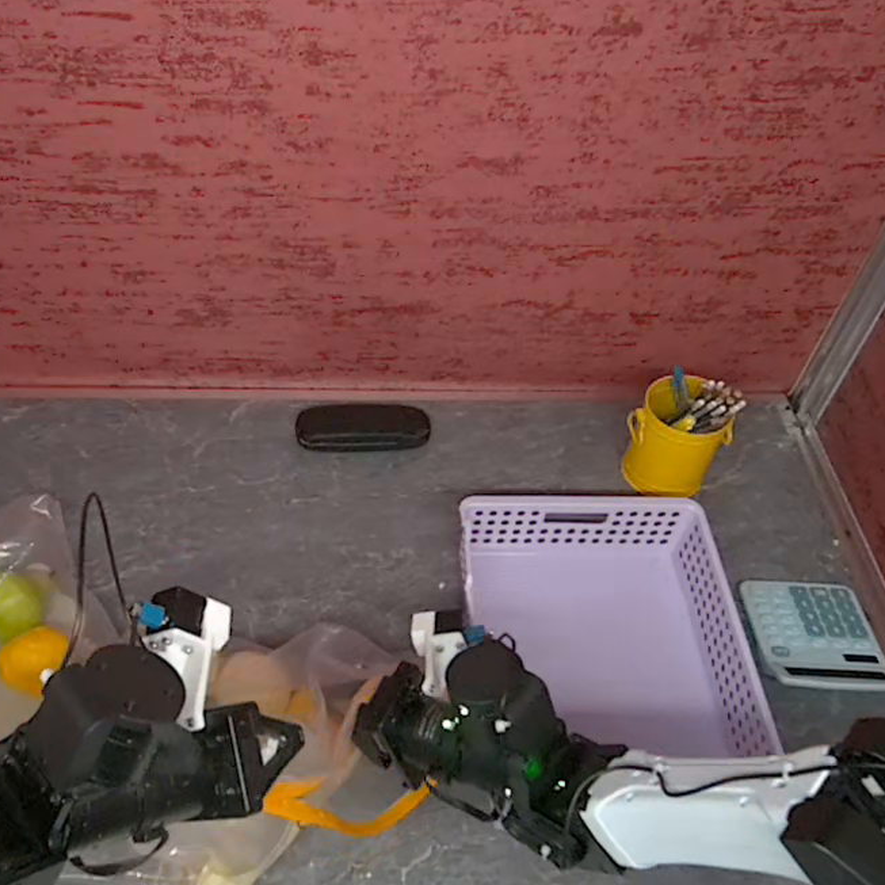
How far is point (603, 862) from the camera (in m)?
0.656
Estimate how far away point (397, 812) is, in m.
0.800
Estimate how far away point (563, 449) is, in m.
1.181
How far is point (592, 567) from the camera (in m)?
1.072
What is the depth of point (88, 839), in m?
0.546
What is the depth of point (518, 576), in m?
1.063
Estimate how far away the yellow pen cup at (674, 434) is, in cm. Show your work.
Endpoints: (627, 414), (721, 453)
True span ≈ 10.7 cm
Apparent span = √((721 - 627)² + (453 - 414)²) = 102 px
Focal length ≈ 980 px
Depth = focal length × true span / apparent span = 980 × 10.7 / 102 = 102.8 cm
